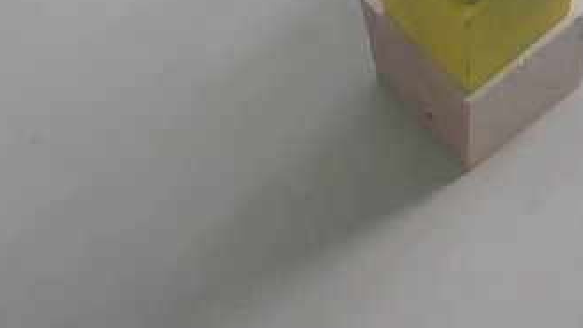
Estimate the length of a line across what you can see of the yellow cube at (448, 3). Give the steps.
True span: about 8.1 cm
Edge pixels: (383, 0), (569, 10)
Apparent span = sqrt((569 - 383)^2 + (10 - 0)^2) = 186 px
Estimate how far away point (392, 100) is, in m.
0.474
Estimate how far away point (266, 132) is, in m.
0.476
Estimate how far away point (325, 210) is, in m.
0.458
